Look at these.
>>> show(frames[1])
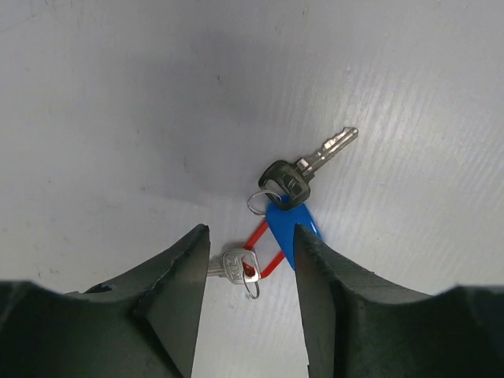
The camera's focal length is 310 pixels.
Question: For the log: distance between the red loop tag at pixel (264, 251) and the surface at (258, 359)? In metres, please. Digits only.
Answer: 0.092

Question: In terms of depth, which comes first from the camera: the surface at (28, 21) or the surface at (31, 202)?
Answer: surface at (28, 21)

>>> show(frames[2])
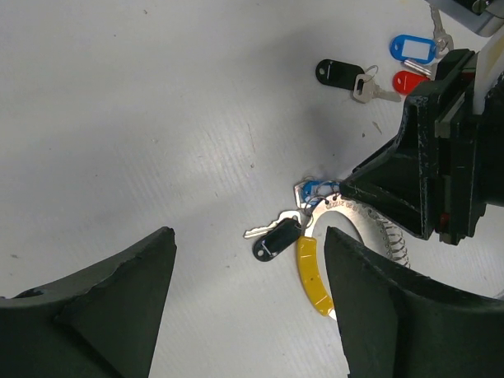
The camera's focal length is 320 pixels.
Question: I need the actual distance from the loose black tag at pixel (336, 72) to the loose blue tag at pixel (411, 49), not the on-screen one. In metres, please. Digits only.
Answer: 0.083

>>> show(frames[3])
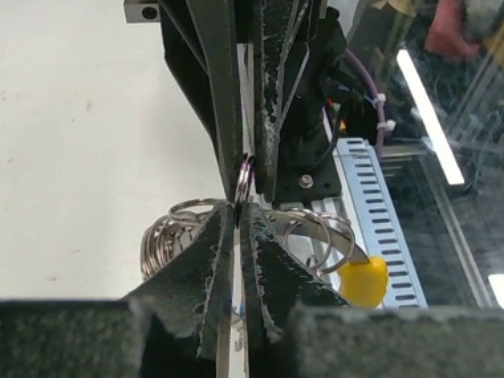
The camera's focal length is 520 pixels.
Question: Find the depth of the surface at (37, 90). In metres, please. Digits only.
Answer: 0.561

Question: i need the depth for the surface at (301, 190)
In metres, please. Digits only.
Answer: 0.504

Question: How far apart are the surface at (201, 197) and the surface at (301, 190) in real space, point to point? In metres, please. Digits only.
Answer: 0.097

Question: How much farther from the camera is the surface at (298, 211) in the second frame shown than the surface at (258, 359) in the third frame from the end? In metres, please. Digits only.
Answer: 0.075

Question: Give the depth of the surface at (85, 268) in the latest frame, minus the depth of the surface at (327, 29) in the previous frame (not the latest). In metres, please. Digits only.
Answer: 0.165

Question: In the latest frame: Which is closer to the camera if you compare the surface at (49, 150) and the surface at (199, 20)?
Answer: surface at (199, 20)

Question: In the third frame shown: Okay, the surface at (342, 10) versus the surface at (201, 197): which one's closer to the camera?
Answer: surface at (342, 10)

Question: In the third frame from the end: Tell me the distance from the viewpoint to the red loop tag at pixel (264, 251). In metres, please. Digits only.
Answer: 0.175

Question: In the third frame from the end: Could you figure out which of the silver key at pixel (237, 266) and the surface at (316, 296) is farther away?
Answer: silver key at pixel (237, 266)

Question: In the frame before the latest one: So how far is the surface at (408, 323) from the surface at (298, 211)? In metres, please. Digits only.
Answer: 0.221

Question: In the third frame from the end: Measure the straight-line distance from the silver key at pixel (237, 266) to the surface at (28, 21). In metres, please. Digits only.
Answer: 0.154

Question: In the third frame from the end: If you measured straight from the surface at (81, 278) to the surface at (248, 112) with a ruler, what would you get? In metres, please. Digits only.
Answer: 0.149

